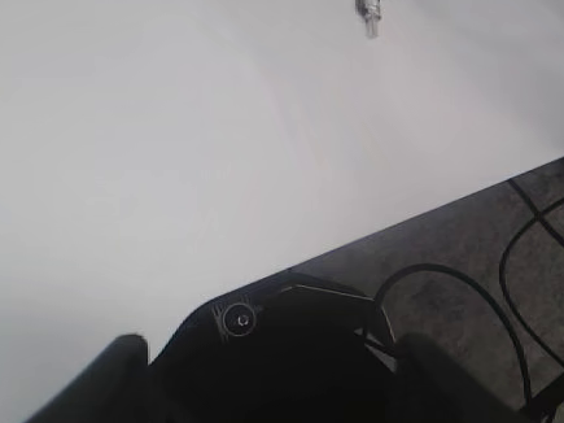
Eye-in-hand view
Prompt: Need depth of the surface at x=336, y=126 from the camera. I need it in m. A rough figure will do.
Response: 0.42

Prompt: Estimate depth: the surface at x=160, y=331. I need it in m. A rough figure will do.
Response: 0.37

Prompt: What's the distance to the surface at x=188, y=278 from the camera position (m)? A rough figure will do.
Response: 0.38

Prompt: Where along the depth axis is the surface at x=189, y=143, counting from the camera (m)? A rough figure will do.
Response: 0.38

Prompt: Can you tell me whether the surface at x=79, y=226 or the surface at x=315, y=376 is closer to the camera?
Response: surface at x=79, y=226

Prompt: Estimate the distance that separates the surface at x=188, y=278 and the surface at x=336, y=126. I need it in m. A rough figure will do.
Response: 0.14

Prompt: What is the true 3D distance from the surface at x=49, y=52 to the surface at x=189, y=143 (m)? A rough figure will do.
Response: 0.09

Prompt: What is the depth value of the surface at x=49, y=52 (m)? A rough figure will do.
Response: 0.36

